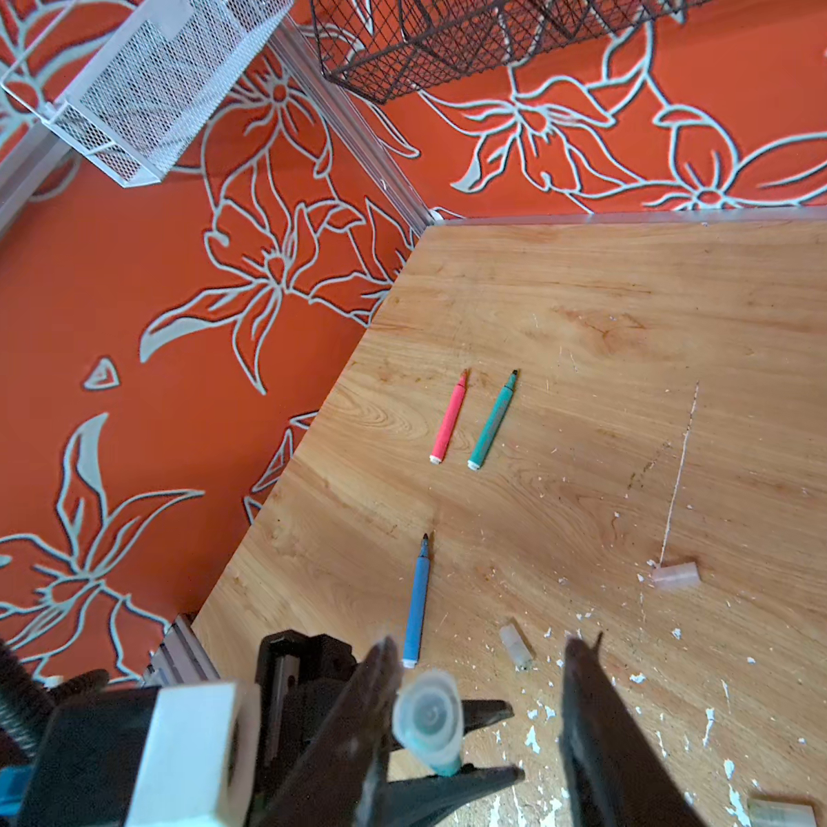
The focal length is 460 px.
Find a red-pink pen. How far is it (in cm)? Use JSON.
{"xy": [458, 391], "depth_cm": 59.6}
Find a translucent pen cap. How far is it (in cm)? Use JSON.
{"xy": [426, 716], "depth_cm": 9.9}
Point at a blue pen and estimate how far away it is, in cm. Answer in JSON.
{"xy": [421, 564], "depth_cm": 50.1}
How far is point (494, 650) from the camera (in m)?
0.429
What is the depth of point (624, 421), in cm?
46.7
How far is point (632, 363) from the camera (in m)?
0.493
